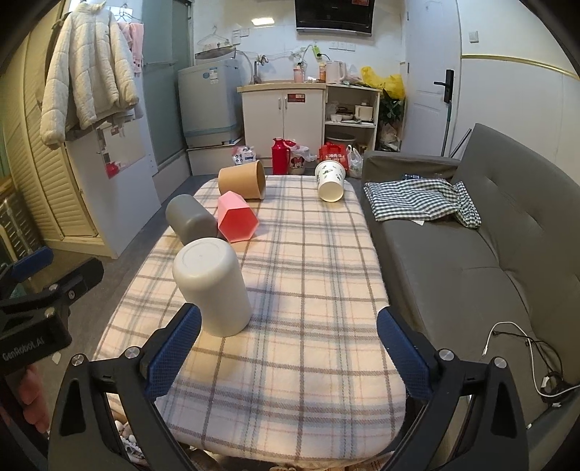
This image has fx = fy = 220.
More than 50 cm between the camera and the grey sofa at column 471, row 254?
yes

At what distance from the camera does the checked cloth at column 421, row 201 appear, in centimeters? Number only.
81.1

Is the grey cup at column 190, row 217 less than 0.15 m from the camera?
no

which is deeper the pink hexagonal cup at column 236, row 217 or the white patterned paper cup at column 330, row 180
white patterned paper cup

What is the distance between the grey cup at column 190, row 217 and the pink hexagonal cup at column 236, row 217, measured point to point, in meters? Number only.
0.074

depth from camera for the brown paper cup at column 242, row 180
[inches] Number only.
17.2

